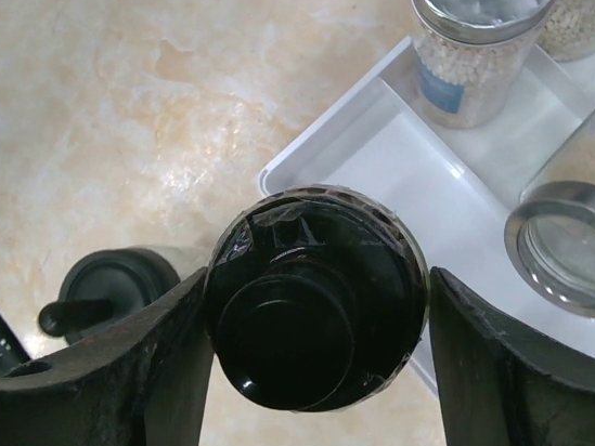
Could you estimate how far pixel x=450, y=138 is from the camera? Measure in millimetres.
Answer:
~311 mm.
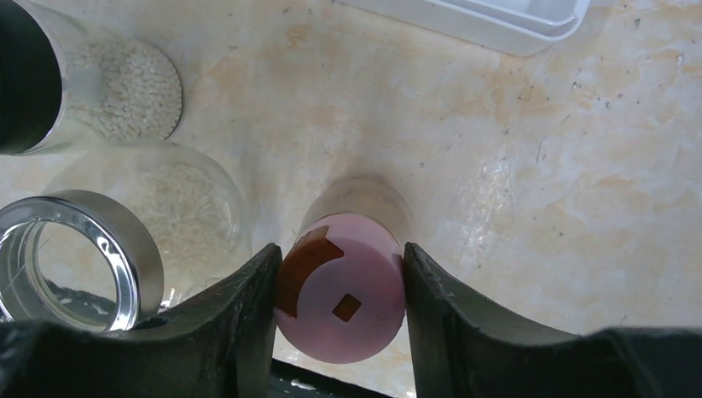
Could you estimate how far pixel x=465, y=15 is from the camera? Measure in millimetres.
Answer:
~168 mm.
